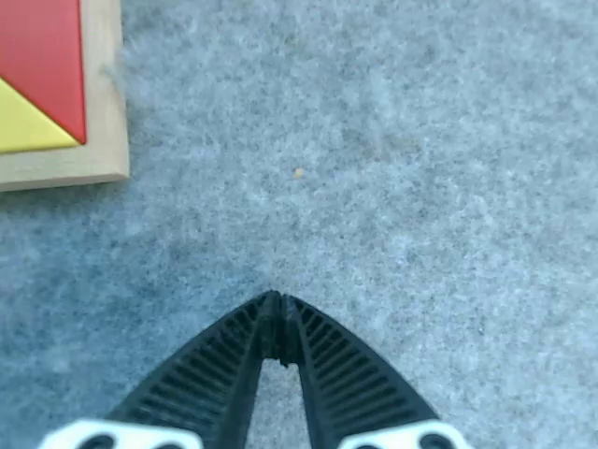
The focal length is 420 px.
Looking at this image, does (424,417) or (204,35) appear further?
(204,35)

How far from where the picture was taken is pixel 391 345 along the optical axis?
0.134m

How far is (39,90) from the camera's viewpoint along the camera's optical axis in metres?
0.128

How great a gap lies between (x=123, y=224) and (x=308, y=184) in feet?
0.197

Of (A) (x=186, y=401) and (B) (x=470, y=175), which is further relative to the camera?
(B) (x=470, y=175)

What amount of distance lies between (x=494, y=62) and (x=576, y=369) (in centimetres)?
10.6

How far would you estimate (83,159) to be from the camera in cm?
12.7

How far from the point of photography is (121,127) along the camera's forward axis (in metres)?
0.132

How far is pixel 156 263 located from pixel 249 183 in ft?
0.127

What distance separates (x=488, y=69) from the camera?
14.6cm

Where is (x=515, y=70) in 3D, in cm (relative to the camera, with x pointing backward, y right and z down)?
(-14.6, 7.1, -5.3)

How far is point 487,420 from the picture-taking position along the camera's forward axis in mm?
133

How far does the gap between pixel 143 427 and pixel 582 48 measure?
0.176m

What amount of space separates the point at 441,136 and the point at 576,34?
0.207ft

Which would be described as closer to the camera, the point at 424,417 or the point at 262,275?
the point at 424,417

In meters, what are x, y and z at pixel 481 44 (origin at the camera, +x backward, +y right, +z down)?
(-0.147, 0.059, -0.063)

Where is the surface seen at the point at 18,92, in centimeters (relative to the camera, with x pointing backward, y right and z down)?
(-12.7, -8.8, -4.0)

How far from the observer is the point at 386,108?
0.143m

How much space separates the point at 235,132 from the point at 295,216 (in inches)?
1.35

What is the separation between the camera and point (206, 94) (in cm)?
14.0

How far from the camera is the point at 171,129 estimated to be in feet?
0.454
